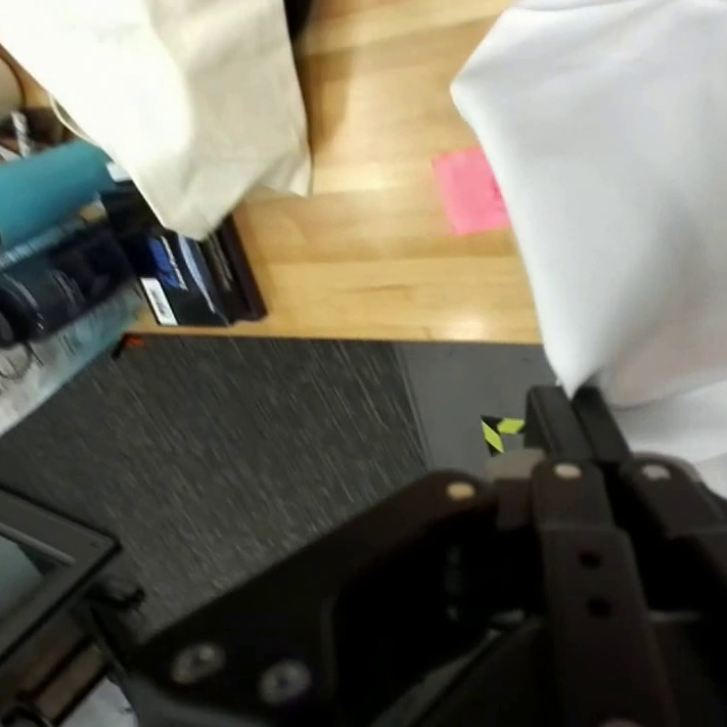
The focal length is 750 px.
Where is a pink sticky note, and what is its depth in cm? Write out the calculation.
Position in the image: (464, 178)
Endpoints: (458, 151), (481, 230)
Size in pixels = √((481 − 458)² + (230 − 151)²) = 82 px
Physical size ≈ 7.6 cm
Depth = focal length × physical size ÷ size in pixels = 750 × 7.6 ÷ 82 = 69.5 cm
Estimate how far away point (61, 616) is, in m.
3.427
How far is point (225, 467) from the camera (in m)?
2.645
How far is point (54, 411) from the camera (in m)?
2.961
